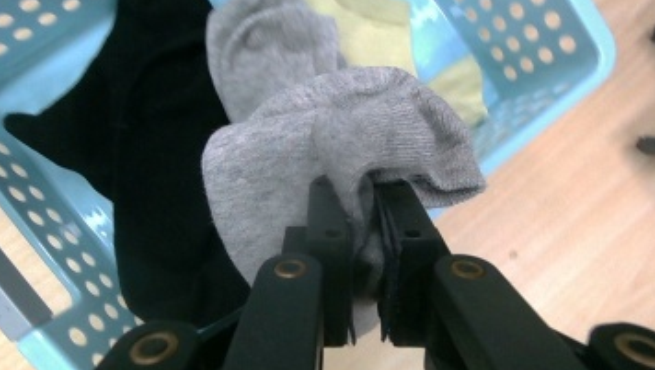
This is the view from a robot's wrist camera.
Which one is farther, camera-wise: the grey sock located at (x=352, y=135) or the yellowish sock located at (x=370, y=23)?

yellowish sock

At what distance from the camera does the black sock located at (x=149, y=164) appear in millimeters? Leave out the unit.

225

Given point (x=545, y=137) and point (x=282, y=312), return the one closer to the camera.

point (x=282, y=312)

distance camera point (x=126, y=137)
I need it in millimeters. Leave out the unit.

220

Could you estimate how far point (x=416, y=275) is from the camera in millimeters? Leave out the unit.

80

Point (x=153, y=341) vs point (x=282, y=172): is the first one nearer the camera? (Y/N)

Y

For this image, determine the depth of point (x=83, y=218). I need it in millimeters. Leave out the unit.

231

